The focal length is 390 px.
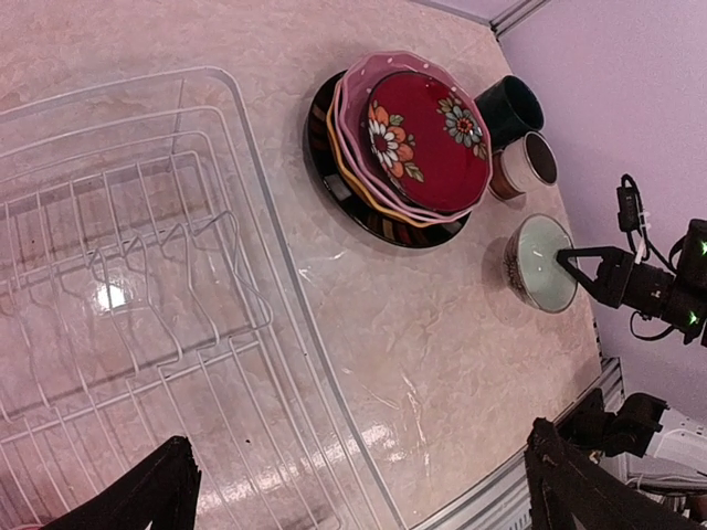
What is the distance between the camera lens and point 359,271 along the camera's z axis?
38.8 cm

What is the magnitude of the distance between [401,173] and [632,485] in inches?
31.59

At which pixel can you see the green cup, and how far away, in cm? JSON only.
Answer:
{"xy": [541, 265], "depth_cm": 44.9}

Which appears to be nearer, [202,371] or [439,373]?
[202,371]

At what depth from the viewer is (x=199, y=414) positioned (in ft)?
0.939

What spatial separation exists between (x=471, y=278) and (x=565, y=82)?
48.8 cm

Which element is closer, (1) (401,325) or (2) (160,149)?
(2) (160,149)

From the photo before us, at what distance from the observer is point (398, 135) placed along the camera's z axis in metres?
0.372

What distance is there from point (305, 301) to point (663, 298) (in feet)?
1.288

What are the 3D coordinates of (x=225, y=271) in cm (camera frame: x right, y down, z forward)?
(-11.0, 0.5, 32.3)

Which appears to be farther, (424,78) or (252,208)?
(424,78)

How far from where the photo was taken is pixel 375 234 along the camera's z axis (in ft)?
1.217

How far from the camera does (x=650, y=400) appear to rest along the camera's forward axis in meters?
0.421

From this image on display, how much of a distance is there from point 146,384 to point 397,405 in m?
0.239

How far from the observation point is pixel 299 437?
32.1cm

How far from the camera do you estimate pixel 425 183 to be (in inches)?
14.85

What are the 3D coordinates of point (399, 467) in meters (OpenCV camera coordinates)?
(0.046, 0.208, 0.364)

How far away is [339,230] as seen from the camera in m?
0.386
